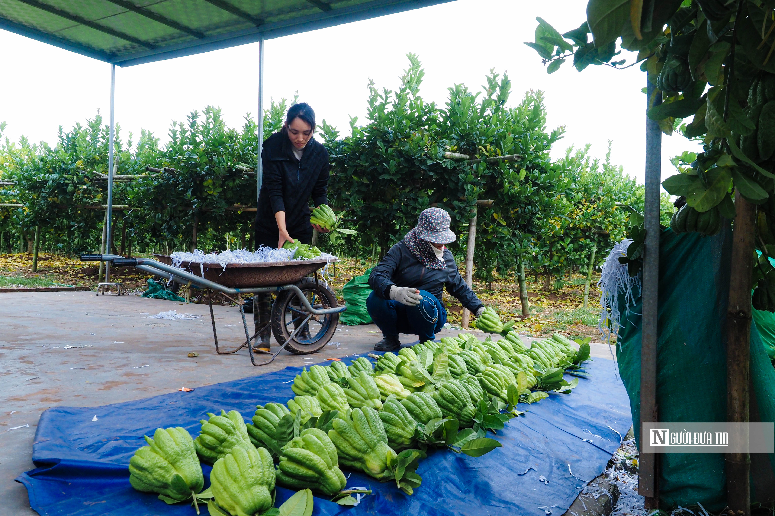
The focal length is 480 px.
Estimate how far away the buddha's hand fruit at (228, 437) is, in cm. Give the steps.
Opposite edges: (194, 444), (246, 426)
True size ≈ 24.9 cm
Apparent size = √((246 − 194)² + (444 − 426)²) = 55 px
Depth = focal length × true size / apparent size = 480 × 24.9 / 55 = 217.3 cm
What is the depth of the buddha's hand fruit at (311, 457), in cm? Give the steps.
Opposite edges: (276, 478), (346, 478)
True size ≈ 28.6 cm
Apparent size = 346 − 276 = 70 px
Depth = focal length × true size / apparent size = 480 × 28.6 / 70 = 196.1 cm
